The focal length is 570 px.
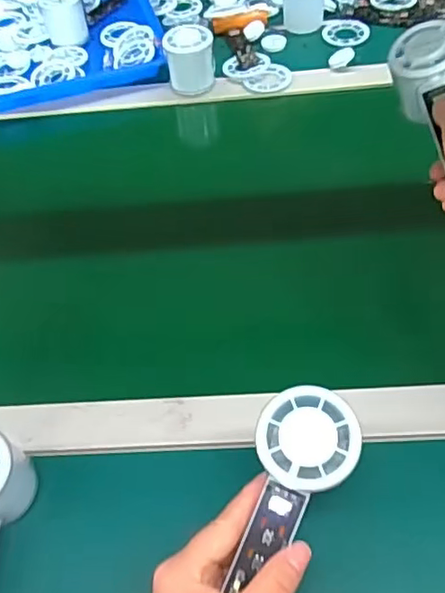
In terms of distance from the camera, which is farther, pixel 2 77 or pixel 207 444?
pixel 2 77

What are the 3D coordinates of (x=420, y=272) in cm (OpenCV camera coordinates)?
(20.2, -2.3, 59.2)

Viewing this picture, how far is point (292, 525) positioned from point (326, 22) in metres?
0.665

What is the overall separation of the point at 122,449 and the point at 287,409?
0.150 m

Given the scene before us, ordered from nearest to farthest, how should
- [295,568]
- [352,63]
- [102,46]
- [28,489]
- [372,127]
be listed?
1. [295,568]
2. [28,489]
3. [352,63]
4. [102,46]
5. [372,127]

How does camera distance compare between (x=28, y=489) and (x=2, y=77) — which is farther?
(x=2, y=77)

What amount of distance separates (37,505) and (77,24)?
2.095ft

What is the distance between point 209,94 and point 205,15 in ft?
0.492

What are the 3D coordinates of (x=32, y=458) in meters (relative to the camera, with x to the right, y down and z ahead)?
(-0.139, 0.119, 0.409)

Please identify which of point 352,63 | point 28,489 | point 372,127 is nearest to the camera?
point 28,489

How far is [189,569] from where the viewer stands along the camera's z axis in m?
0.303

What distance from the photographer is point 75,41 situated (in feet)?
2.548

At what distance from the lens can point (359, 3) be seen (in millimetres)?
776

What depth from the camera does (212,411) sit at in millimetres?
436

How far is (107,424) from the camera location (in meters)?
0.425

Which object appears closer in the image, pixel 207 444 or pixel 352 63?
pixel 207 444

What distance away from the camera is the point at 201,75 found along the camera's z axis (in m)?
0.695

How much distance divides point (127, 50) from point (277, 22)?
200 mm

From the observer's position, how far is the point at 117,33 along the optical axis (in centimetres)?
78.8

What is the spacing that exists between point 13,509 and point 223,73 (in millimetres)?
551

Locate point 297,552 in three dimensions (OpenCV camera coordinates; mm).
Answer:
(41, 141, 308)

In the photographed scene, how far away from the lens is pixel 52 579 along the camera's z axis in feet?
1.224

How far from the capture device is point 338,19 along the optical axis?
76.4 centimetres
